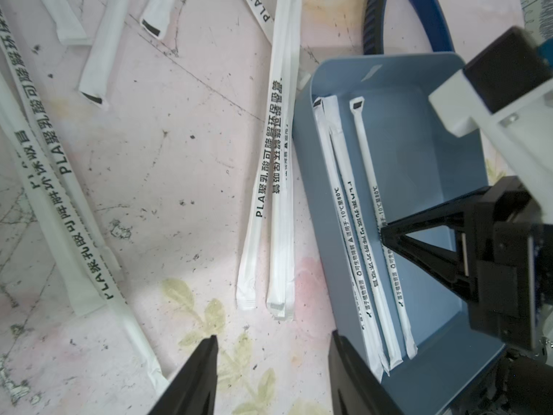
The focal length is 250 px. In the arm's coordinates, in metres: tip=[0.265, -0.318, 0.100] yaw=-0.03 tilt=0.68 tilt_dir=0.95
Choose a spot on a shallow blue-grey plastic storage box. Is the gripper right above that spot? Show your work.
Shallow blue-grey plastic storage box: pixel (428, 165)
Where the gripper would land: (225, 300)
Offset right in the image ≈ 0.211 m
Offset up in the image ≈ 0.111 m
Image right, in the arm's axes = (cos(yaw), sin(yaw)) = (cos(-0.03), sin(-0.03)) = (1.000, -0.030)
Image up, in the arm's axes = (-sin(yaw), cos(yaw)) = (0.030, 1.000)
Move = offset right × image right + offset up × image up = 0.211 × (1.000, -0.030) + 0.111 × (0.030, 1.000) = (0.214, 0.105) m
Target = tip + move = (0.265, -0.318) + (0.214, 0.105) = (0.479, -0.213) m
Length of the move = √(0.214² + 0.105²) = 0.238 m
Lined up (within 0.02 m)? 0.238 ≥ 0.02, so no
